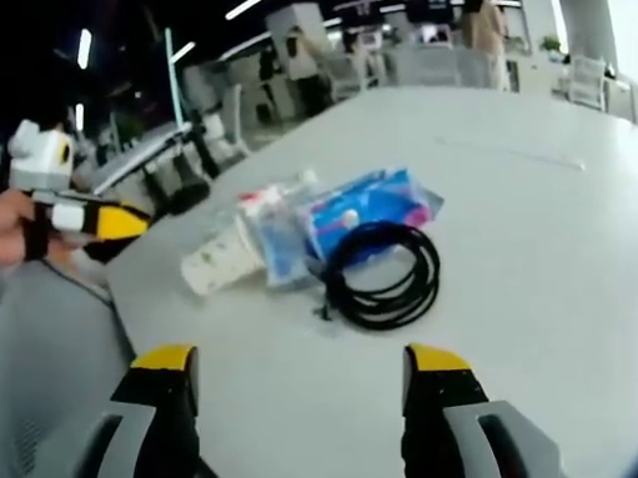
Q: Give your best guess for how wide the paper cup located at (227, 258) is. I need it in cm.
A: Approx. 5.1 cm.
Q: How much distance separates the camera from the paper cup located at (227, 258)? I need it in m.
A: Approx. 0.261 m.
